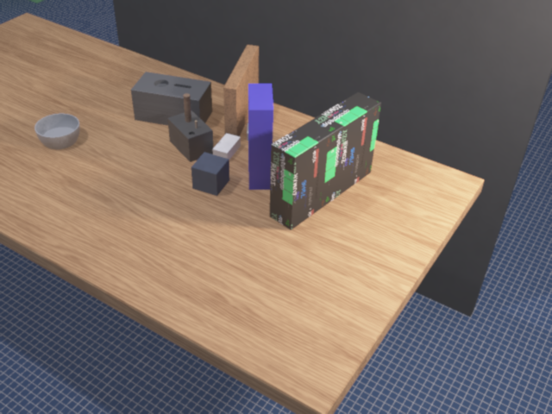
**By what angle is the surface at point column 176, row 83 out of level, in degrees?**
3

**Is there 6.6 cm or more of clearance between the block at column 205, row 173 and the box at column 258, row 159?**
no

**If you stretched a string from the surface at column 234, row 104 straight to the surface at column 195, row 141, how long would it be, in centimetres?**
9.5

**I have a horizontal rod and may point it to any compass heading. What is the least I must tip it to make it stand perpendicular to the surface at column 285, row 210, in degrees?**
0

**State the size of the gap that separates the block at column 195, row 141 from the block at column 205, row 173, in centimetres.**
4.3

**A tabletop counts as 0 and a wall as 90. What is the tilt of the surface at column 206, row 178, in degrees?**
90

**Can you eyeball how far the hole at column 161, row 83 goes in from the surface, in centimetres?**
0.8

